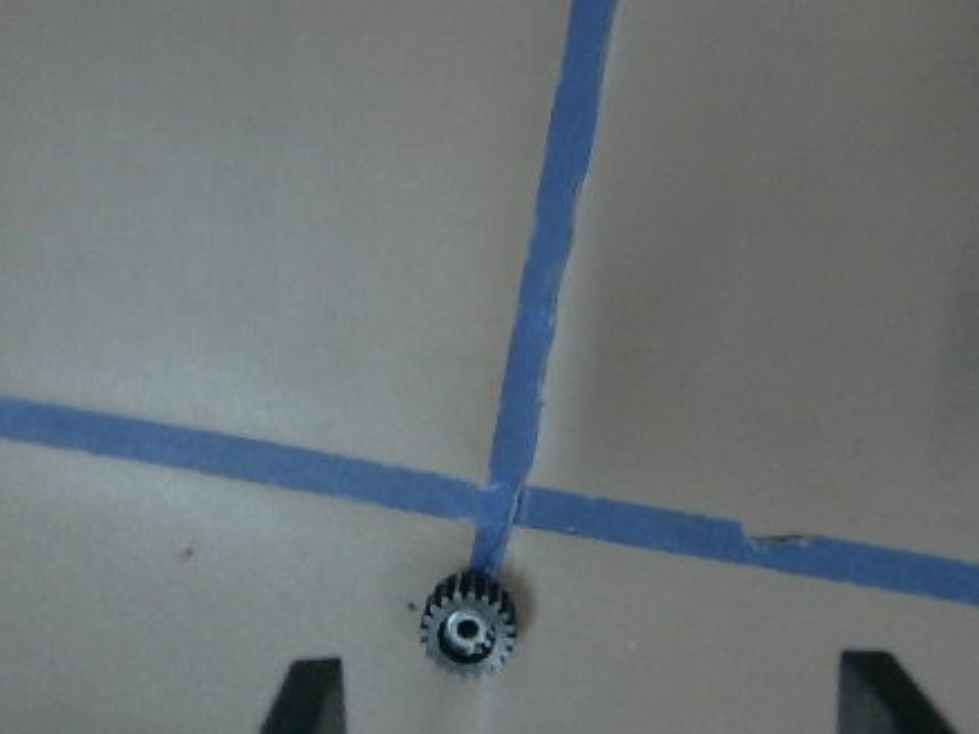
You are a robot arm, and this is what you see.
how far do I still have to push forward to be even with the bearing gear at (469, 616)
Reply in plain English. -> In the gripper's forward direction, the gap from the tips to the bearing gear at (469, 616) measures 2.9 inches.
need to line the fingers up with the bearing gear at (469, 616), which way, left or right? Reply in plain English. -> To bring the tool in line with the bearing gear at (469, 616), nudge it left.
